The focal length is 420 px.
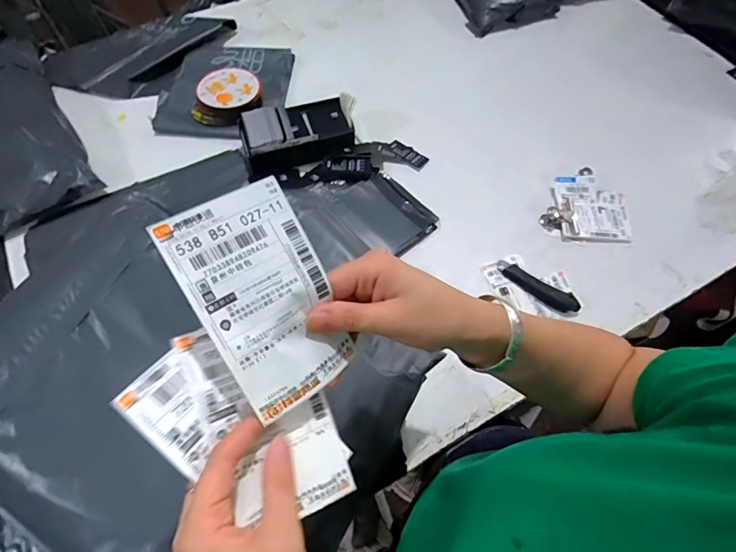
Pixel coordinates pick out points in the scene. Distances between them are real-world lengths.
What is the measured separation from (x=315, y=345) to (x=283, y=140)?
2.018ft

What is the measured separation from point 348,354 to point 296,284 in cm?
6.1

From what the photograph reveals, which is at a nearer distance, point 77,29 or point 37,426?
point 37,426

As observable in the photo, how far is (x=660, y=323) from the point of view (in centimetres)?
99.7

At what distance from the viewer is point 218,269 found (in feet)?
0.770

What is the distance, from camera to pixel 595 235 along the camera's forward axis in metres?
0.776

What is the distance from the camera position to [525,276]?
0.733 metres

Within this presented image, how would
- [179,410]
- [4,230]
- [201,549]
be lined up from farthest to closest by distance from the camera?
[4,230] > [179,410] > [201,549]

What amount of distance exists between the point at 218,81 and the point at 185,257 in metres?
0.798

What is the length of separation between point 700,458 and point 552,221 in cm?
62.5

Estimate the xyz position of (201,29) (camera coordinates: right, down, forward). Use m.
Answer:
(-0.387, -0.572, 0.982)

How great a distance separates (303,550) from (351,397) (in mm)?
213

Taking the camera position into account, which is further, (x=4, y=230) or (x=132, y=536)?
(x=4, y=230)

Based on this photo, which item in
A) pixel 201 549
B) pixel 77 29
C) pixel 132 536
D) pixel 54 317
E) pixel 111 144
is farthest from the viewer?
pixel 77 29

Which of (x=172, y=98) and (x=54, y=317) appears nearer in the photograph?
(x=54, y=317)

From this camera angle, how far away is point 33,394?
1.343 ft

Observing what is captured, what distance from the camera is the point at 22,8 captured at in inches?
36.70

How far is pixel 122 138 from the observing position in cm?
88.2

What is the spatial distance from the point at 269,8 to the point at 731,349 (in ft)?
3.838

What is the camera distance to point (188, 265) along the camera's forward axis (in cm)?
22.9

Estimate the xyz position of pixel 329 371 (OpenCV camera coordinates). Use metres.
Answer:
(-0.024, 0.060, 0.268)

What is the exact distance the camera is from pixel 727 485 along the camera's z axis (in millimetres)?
204

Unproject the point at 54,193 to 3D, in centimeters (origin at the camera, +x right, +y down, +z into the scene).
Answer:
(-57.2, -15.1, 77.1)
